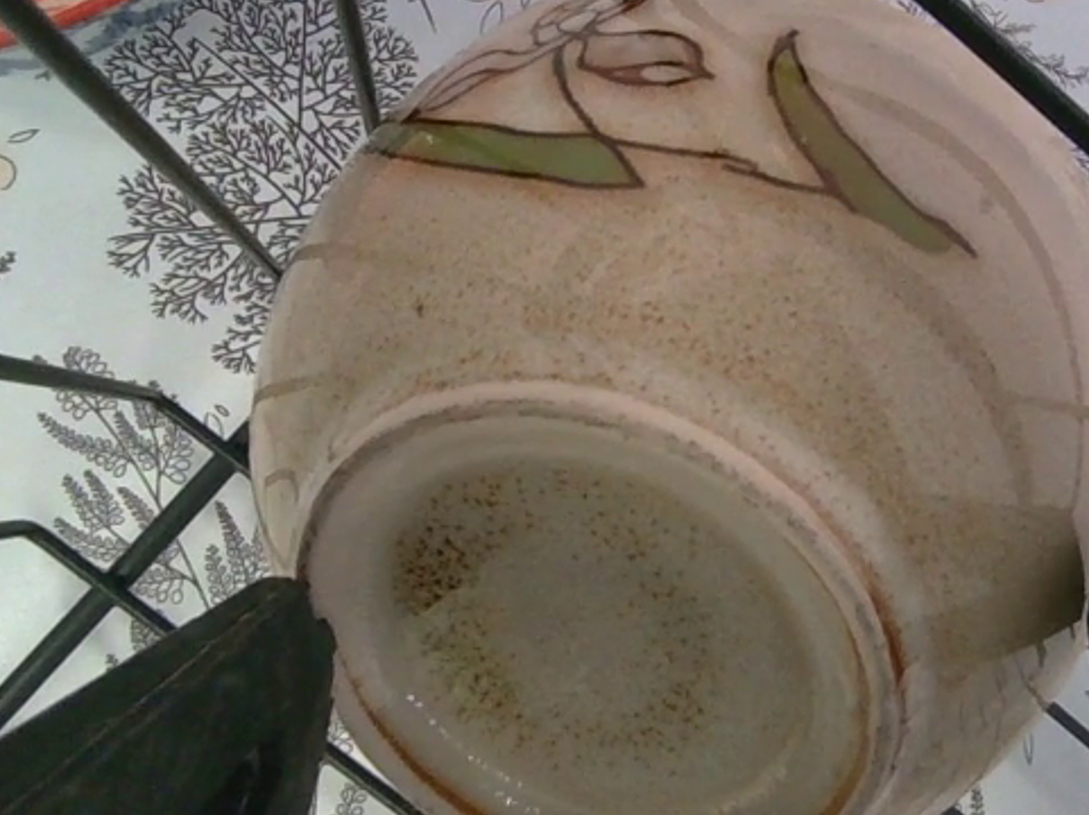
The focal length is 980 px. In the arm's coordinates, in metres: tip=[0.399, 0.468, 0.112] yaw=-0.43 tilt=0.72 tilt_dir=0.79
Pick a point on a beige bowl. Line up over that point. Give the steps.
Beige bowl: at (698, 422)
Where the gripper would land: (705, 628)
Gap right in the picture ≈ -0.006 m
Gap up in the picture ≈ 0.019 m
Picture right, in the arm's axes = (cos(yaw), sin(yaw)) = (cos(-0.43), sin(-0.43)) = (0.909, -0.417)
Picture up, in the arm's axes = (-sin(yaw), cos(yaw)) = (0.417, 0.909)
Move = gap right * picture right + gap up * picture up = -0.006 * (0.909, -0.417) + 0.019 * (0.417, 0.909) = (0.002, 0.020) m
New position = tip + move = (0.399, 0.468) + (0.002, 0.020) = (0.401, 0.488) m
Distance to move = sqrt(0.002^2 + 0.020^2) = 0.02010 m
Already lined up (within 0.02 m)? 0.02010 >= 0.02, so no
